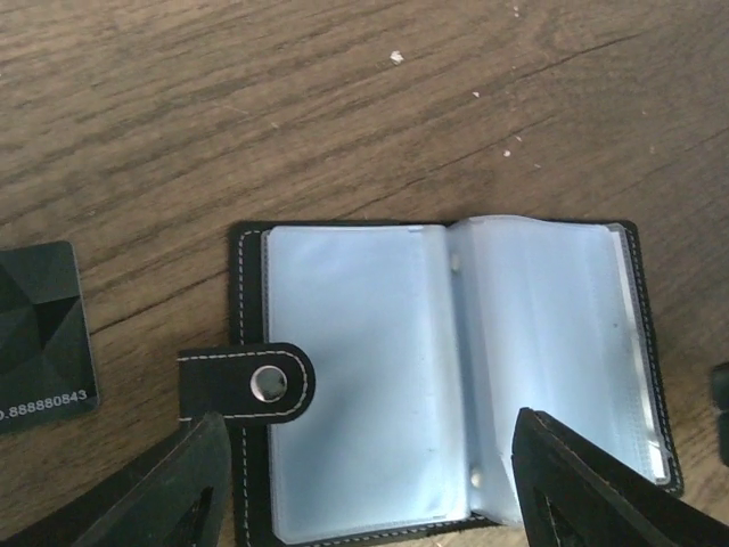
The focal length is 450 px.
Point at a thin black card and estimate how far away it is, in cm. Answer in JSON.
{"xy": [47, 365], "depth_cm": 13.1}
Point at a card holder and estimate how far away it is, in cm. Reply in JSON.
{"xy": [275, 495], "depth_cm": 13.1}
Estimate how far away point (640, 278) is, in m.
0.173
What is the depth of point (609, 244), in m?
0.169
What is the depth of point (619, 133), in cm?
19.1
